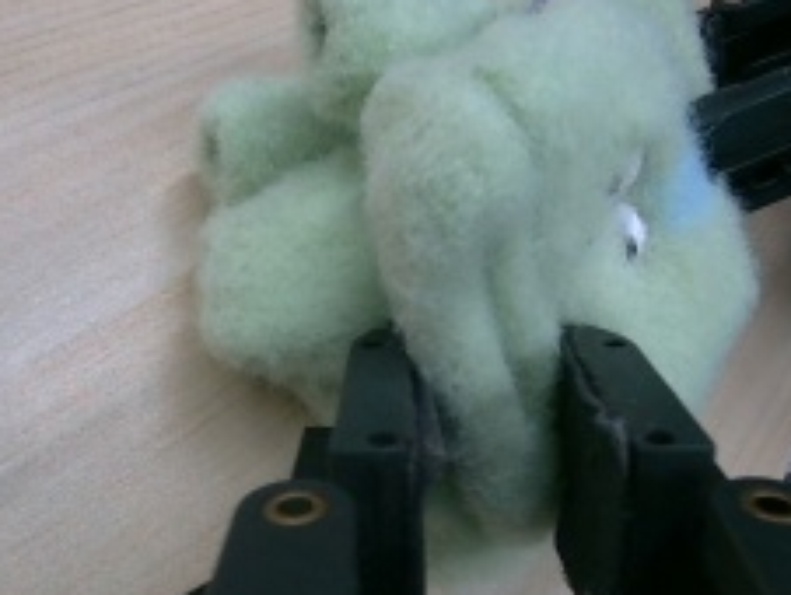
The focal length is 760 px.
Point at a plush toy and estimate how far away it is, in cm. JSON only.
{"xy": [467, 194], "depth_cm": 8.0}
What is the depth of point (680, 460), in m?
0.069
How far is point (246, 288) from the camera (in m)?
0.100
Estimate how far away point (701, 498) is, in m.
0.069
